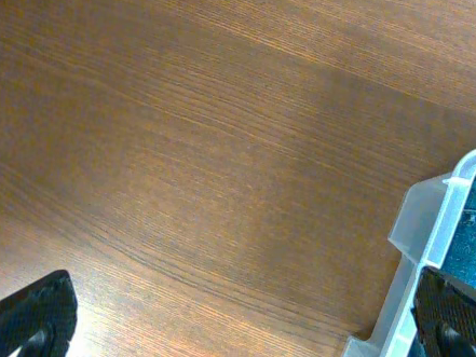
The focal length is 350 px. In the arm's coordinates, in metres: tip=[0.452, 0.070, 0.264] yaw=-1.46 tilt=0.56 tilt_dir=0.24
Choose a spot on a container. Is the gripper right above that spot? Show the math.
Container: at (421, 236)
Where the gripper would land: (268, 222)
Offset right in the image ≈ 0.109 m
Offset up in the image ≈ 0.000 m
Image right, in the arm's axes = (cos(yaw), sin(yaw)) = (cos(-1.46), sin(-1.46)) = (0.111, -0.994)
Image up, in the arm's axes = (-sin(yaw), cos(yaw)) = (0.994, 0.111)
Move = offset right * image right + offset up * image up = 0.109 * (0.111, -0.994) + 0.000 * (0.994, 0.111) = (0.012, -0.108) m
New position = tip + move = (0.452, 0.070) + (0.012, -0.108) = (0.464, -0.038) m
Distance to move = sqrt(0.012^2 + (-0.108)^2) = 0.109 m
Lined up (within 0.02 m)? 0.109 >= 0.02, so no
